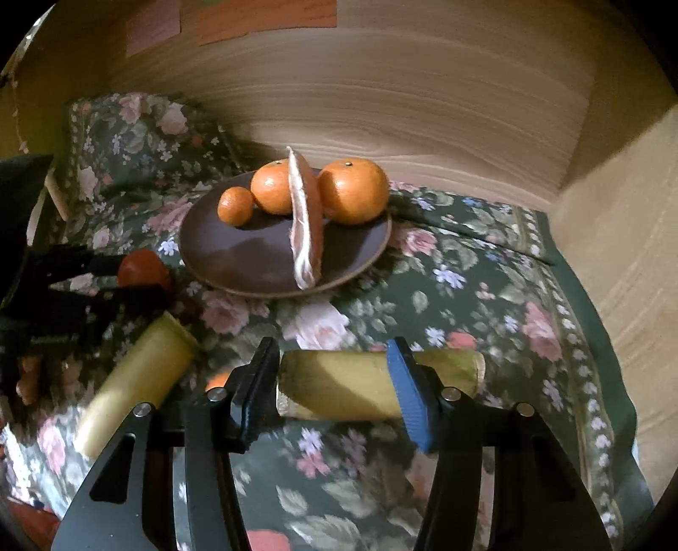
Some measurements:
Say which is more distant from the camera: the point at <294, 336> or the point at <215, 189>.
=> the point at <215, 189>
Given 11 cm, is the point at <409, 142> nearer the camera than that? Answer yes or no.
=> no
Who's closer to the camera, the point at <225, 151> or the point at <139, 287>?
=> the point at <139, 287>
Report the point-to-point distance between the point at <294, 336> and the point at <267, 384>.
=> 7.8 cm
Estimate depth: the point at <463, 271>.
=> 21.1 cm
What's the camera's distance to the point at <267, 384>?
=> 8.9 cm
